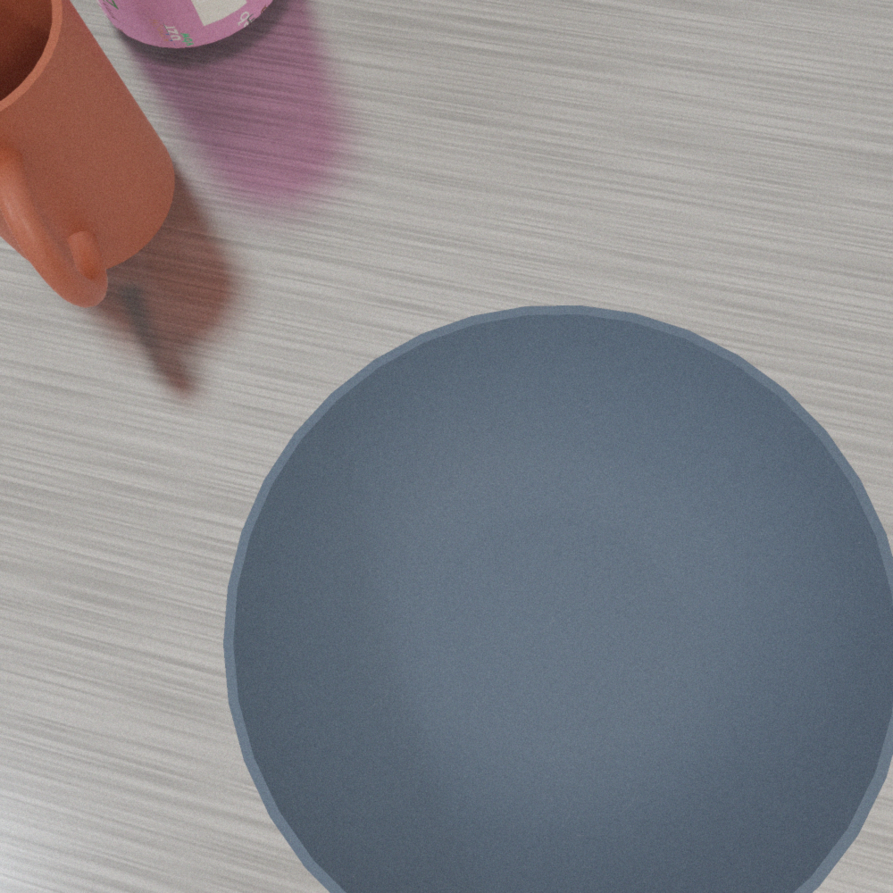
What's the z-distance of the mug seen at (x=73, y=153) from the camera?
A: 194 millimetres B: 333 millimetres
B

I want to know how far the spot at (x=255, y=627) is from the camera.
A: 472 millimetres B: 135 millimetres C: 311 millimetres D: 205 millimetres
C

what is distance between the bowl seen at (x=563, y=621) and the mug seen at (x=73, y=153)
A: 218 millimetres B: 314 millimetres
A

